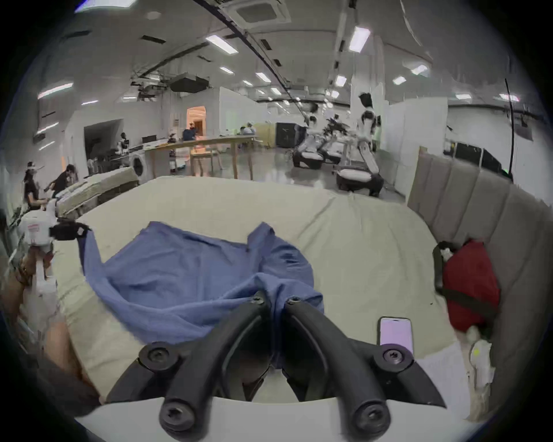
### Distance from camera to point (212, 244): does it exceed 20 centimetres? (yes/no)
yes

